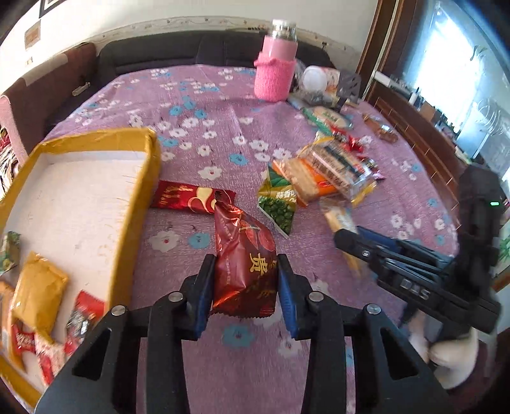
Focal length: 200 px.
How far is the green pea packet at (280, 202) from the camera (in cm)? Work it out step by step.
Actual size ~ 3.5 cm
Endpoints: (258, 197), (296, 206)
Size in the image = sqrt((296 - 258)**2 + (206 - 197)**2) = 39 px
Depth = focal length * actual size / size in the image = 200 * 3.5 / 39 = 17.9 cm
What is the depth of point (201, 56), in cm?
102.8
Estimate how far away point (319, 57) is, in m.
1.07
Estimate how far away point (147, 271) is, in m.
0.15
